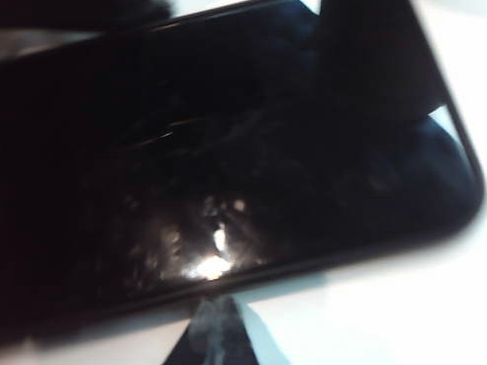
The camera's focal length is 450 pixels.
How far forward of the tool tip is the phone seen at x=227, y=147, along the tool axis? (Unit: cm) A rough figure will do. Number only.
3
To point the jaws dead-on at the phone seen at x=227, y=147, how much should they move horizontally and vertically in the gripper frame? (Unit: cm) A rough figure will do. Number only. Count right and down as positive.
0, -2
